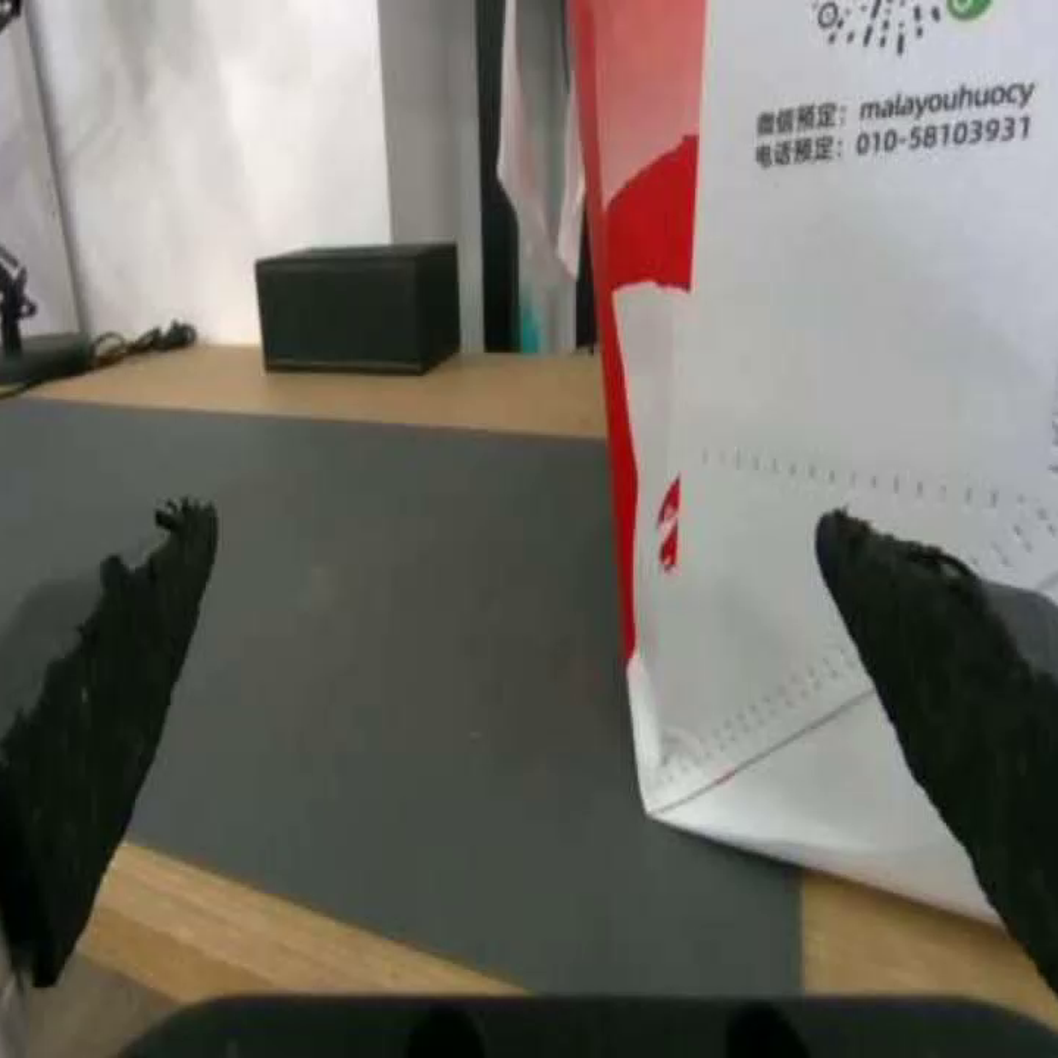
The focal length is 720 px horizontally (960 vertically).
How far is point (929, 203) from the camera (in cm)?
17.2
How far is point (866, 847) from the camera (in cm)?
21.0
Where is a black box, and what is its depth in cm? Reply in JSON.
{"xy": [357, 307], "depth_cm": 77.4}
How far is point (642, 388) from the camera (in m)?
0.23
